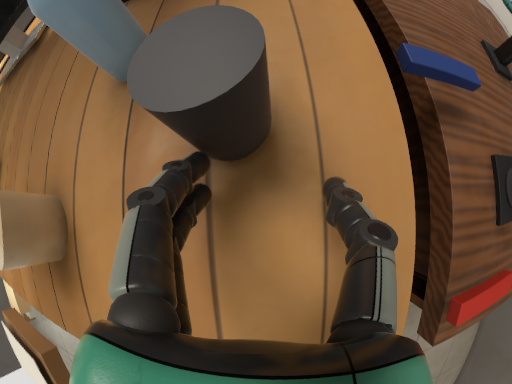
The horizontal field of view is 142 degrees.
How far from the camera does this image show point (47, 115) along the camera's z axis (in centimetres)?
20.3

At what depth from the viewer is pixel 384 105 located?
0.15m

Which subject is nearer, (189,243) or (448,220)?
(189,243)

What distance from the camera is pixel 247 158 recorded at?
0.16 metres

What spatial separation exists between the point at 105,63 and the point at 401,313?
0.38 meters

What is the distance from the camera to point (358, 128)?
0.504 ft

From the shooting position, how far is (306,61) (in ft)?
0.53

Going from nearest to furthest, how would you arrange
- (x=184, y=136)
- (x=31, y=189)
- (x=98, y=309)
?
(x=184, y=136) < (x=98, y=309) < (x=31, y=189)

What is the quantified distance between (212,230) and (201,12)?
15.0 cm

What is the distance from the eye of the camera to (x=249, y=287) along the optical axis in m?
0.15

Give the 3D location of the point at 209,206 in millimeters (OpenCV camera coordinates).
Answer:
(-37, 11, 160)

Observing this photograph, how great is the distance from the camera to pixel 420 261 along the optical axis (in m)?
0.32

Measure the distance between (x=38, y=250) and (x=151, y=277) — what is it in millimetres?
236

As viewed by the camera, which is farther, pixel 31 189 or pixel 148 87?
pixel 31 189

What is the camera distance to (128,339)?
0.084 feet

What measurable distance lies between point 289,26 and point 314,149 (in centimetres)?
14.3

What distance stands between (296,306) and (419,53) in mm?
266

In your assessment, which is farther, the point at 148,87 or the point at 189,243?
the point at 189,243

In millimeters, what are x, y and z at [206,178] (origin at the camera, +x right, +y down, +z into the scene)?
(-40, -11, 163)

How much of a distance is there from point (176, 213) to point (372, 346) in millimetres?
103

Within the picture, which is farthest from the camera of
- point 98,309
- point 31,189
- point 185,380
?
point 31,189

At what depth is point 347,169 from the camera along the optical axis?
0.15m

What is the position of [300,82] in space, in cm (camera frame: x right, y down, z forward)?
(3.9, -9.7, 16.2)
